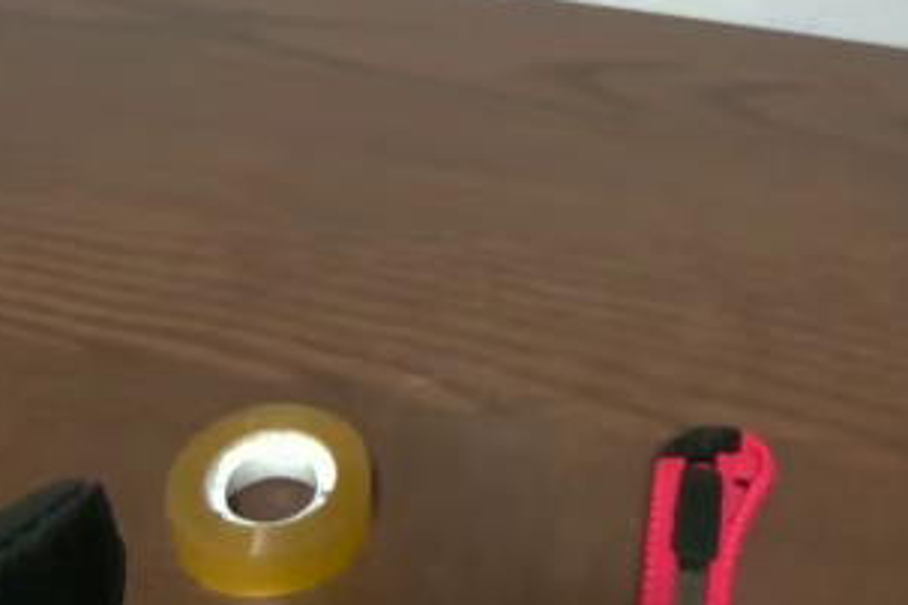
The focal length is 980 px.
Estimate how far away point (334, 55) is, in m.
0.53
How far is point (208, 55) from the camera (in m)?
0.52
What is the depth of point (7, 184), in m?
0.41
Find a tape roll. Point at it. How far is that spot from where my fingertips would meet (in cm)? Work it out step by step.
Where the fingertips would meet: at (552, 541), depth ≈ 9.5 cm
Tape roll: at (277, 438), depth ≈ 28.9 cm
Forward = object depth − fingertip depth = 28.9 − 9.5 = 19.4 cm
Right of the fingertips ≈ -8.4 cm
Down from the fingertips ≈ 3.8 cm
Total distance = √(forward² + right² + down²) = √(19.4² + (-8.4)² + 3.8²) = 21.5 cm
